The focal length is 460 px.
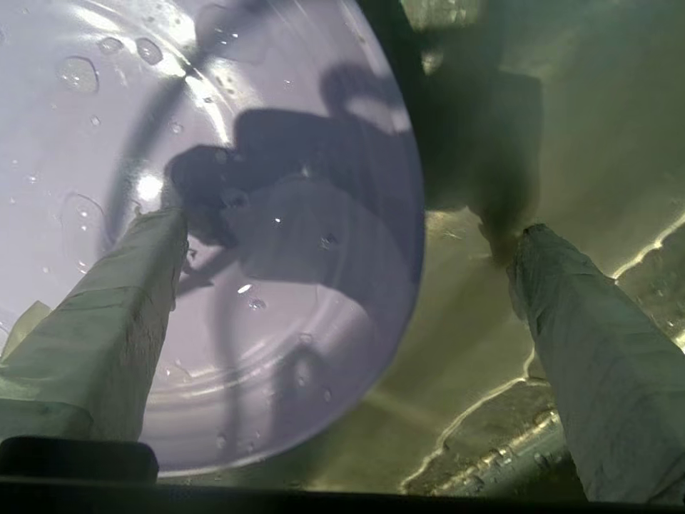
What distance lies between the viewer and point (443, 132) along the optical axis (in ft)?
0.459

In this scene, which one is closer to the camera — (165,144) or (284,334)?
(165,144)

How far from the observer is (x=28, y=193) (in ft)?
0.427

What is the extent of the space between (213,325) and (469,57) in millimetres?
116

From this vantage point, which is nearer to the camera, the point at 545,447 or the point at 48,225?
the point at 48,225

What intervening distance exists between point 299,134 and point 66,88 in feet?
0.210

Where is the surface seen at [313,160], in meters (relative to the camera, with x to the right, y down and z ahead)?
(-0.009, -0.027, 0.131)

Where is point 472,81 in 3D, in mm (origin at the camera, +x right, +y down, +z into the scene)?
(37, -51, 135)

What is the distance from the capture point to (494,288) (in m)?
0.161

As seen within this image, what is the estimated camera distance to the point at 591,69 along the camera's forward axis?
0.447 ft

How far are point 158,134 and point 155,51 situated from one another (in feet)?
0.070

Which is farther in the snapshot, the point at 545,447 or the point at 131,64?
the point at 545,447

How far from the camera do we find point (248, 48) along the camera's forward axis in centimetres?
11.5

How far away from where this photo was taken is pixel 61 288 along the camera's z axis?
0.476ft

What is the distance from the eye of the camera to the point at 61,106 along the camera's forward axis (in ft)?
0.391

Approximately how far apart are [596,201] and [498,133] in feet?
0.132

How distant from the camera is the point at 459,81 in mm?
135

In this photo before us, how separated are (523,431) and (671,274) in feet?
0.268

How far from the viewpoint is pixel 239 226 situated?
0.138 m

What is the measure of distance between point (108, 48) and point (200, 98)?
0.086ft

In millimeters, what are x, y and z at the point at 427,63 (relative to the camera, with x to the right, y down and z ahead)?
(24, -55, 132)
